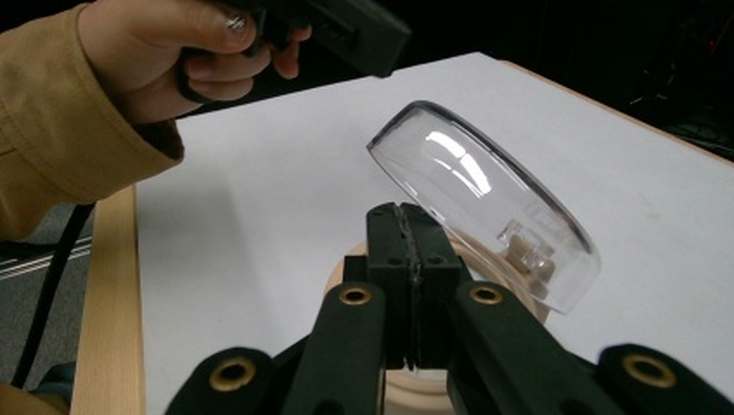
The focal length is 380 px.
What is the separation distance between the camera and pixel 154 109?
0.798 ft

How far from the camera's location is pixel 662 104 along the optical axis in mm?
1618

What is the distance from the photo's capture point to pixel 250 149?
1.277 feet

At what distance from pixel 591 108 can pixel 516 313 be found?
0.468 m

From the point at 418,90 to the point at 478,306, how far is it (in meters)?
0.453

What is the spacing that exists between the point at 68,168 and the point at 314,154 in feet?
0.660

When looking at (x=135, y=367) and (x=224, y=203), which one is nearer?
(x=135, y=367)

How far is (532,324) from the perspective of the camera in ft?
0.200

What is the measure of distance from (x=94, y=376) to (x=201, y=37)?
0.200 meters

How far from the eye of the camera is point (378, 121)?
42.5 cm

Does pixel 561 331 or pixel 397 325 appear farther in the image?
pixel 561 331

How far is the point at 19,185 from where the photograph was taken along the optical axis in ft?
0.750

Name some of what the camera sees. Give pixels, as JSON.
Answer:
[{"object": "clear lid", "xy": [485, 203]}]

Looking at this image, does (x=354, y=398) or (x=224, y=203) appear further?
(x=224, y=203)

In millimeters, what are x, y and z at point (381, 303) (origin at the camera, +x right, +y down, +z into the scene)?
(3, 17, 68)

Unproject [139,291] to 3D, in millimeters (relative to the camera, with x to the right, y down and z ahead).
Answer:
(-158, 59, 261)

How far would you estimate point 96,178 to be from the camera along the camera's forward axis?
24.0 centimetres

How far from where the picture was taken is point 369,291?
0.071 m
